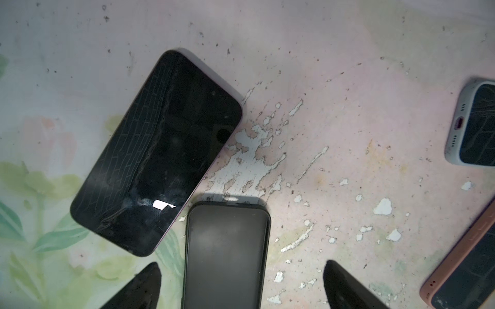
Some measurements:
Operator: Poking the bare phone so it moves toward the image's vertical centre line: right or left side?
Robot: left
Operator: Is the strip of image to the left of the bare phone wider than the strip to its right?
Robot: no
